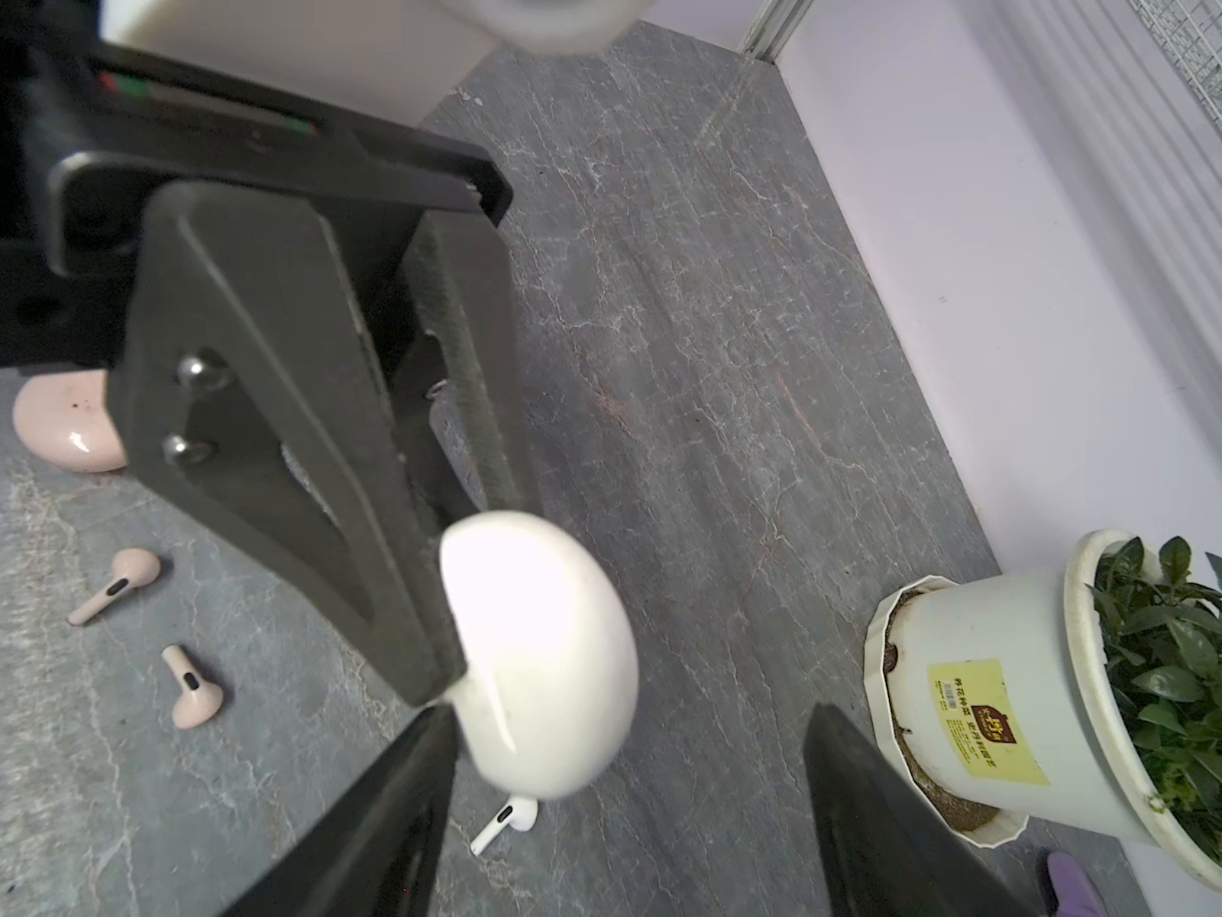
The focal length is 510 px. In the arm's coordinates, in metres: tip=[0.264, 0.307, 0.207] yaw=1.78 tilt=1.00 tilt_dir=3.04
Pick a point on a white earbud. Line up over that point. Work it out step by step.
White earbud: at (507, 817)
Going straight down, the gripper lands at: (455, 725)
Offset right in the image: about 0.027 m
Offset up in the image: about -0.035 m
Image right, in the arm's axes = (cos(yaw), sin(yaw)) = (cos(1.78), sin(1.78)) = (-0.208, 0.978)
Image up, in the arm's axes = (-sin(yaw), cos(yaw)) = (-0.978, -0.208)
Move = offset right * image right + offset up * image up = 0.027 * (-0.208, 0.978) + (-0.035) * (-0.978, -0.208) = (0.029, 0.034) m
Target = tip + move = (0.264, 0.307) + (0.029, 0.034) = (0.293, 0.341) m
Length of the move = sqrt(0.029^2 + 0.034^2) = 0.045 m
Lined up before moving (within 0.02 m)? 0.045 >= 0.02, so no
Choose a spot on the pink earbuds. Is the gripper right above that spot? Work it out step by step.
Pink earbuds: at (119, 584)
Going straight down, the gripper lands at: (455, 725)
Offset right in the image: about -0.141 m
Offset up in the image: about 0.046 m
Image right, in the arm's axes = (cos(yaw), sin(yaw)) = (cos(1.78), sin(1.78)) = (-0.208, 0.978)
Image up, in the arm's axes = (-sin(yaw), cos(yaw)) = (-0.978, -0.208)
Move = offset right * image right + offset up * image up = -0.141 * (-0.208, 0.978) + 0.046 * (-0.978, -0.208) = (-0.016, -0.147) m
Target = tip + move = (0.264, 0.307) + (-0.016, -0.147) = (0.248, 0.160) m
Length of the move = sqrt((-0.016)^2 + (-0.147)^2) = 0.148 m
Lined up (within 0.02 m)? 0.148 >= 0.02, so no
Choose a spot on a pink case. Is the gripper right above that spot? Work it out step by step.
Pink case: at (59, 428)
Going straight down, the gripper lands at: (455, 725)
Offset right in the image: about -0.178 m
Offset up in the image: about 0.100 m
Image right, in the arm's axes = (cos(yaw), sin(yaw)) = (cos(1.78), sin(1.78)) = (-0.208, 0.978)
Image up, in the arm's axes = (-sin(yaw), cos(yaw)) = (-0.978, -0.208)
Move = offset right * image right + offset up * image up = -0.178 * (-0.208, 0.978) + 0.100 * (-0.978, -0.208) = (-0.061, -0.195) m
Target = tip + move = (0.264, 0.307) + (-0.061, -0.195) = (0.203, 0.112) m
Length of the move = sqrt((-0.061)^2 + (-0.195)^2) = 0.204 m
Lined up (within 0.02 m)? 0.204 >= 0.02, so no
